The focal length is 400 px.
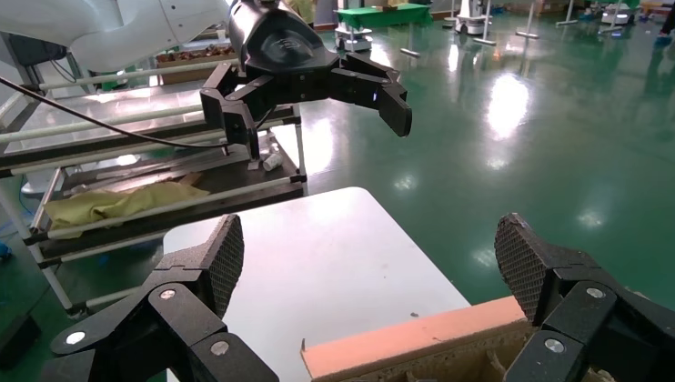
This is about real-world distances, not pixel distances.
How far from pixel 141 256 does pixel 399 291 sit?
1.741 meters

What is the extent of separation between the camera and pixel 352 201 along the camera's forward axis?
1091 millimetres

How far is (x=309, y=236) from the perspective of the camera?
0.957 m

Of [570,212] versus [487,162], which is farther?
[487,162]

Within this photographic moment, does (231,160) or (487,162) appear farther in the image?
(487,162)

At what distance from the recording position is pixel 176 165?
76.61 inches

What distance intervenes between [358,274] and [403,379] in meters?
0.454

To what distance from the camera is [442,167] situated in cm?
285.2

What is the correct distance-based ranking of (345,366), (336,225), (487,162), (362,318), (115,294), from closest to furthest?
(345,366), (362,318), (336,225), (115,294), (487,162)

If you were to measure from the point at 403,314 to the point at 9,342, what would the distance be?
166.6 cm

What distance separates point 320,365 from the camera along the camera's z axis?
0.392m

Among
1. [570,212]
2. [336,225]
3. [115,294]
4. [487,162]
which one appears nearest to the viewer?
[336,225]

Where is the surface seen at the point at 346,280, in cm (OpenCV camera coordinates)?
(1.8, 18.8, 82.6)

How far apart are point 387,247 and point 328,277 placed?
0.165 meters

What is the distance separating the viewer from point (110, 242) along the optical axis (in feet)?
5.225

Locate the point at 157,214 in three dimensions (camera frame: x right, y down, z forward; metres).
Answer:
(-0.764, 0.100, 1.689)

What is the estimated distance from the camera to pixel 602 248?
2.057 metres

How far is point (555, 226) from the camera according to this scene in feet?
7.323

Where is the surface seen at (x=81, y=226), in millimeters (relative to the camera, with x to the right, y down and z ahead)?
(-1012, 143, 1564)

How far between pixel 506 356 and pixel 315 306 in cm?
42.1

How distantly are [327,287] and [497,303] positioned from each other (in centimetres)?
40.5

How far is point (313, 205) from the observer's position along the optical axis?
107.7cm

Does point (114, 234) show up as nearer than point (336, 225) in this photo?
No
